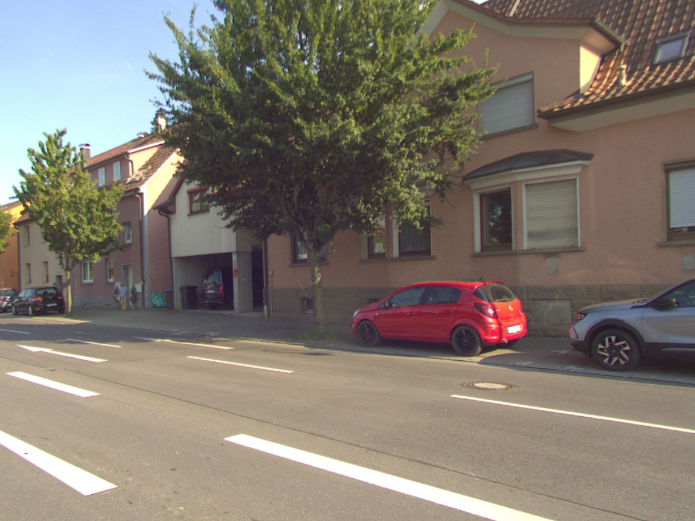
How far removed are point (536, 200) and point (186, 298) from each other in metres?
16.5

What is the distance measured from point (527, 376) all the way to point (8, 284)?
147ft

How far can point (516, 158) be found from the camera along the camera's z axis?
14.6 metres

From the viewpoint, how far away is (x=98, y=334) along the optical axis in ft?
62.8

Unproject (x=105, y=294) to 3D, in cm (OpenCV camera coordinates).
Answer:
(-1354, 186, 3033)

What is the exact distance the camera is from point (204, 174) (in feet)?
45.7

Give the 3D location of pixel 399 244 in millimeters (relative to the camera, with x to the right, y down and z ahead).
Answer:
(1457, -425, 16772)

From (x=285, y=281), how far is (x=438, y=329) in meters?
9.30

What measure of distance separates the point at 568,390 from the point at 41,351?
39.1ft

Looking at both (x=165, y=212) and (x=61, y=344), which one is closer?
(x=61, y=344)

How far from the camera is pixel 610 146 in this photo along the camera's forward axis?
1317 cm

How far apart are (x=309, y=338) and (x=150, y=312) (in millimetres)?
15037

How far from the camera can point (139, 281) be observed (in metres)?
27.8

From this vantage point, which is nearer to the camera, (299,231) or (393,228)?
(299,231)

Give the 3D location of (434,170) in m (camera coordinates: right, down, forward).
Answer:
(2.00, -2.07, 13.92)

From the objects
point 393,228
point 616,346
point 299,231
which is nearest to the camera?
point 616,346

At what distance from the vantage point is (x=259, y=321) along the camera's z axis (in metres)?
21.0

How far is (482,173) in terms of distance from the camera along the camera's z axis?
49.7ft

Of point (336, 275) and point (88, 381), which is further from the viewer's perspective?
point (336, 275)

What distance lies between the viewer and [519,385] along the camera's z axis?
8953 millimetres

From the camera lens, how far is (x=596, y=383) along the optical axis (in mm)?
9302

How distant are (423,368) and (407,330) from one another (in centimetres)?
180

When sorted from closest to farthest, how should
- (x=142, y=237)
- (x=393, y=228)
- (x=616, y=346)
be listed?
(x=616, y=346)
(x=393, y=228)
(x=142, y=237)
